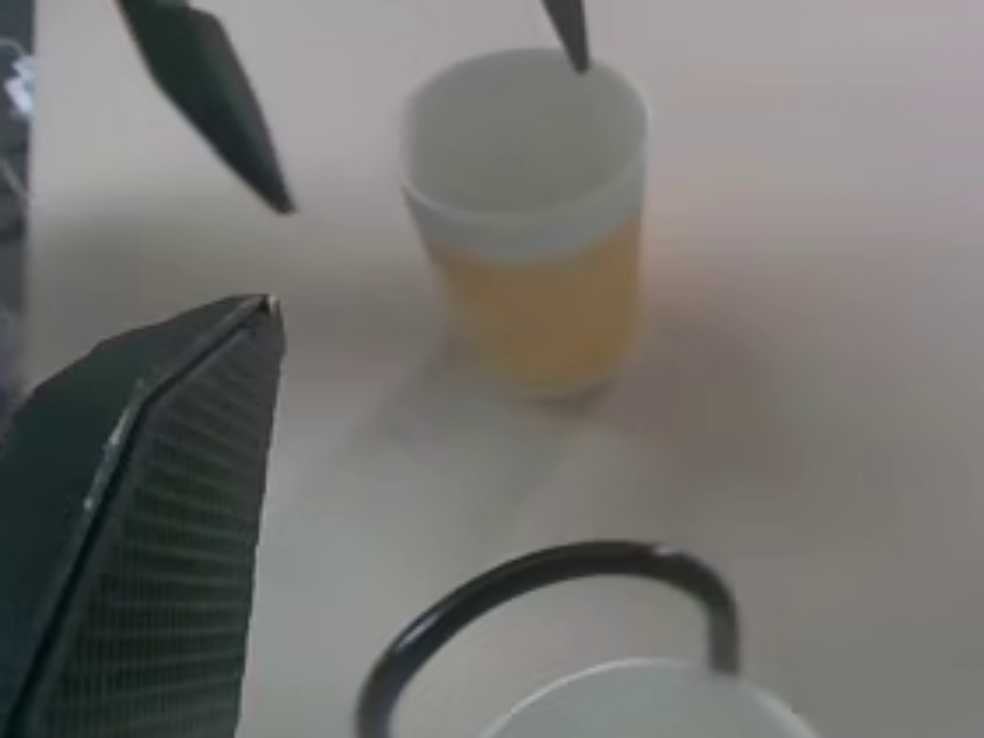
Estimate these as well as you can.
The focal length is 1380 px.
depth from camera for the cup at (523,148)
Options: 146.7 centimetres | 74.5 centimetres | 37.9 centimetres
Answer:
37.9 centimetres
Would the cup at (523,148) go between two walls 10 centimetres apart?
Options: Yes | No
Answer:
Yes
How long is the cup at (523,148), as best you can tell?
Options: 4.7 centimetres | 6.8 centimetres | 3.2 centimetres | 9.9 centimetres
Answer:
9.9 centimetres
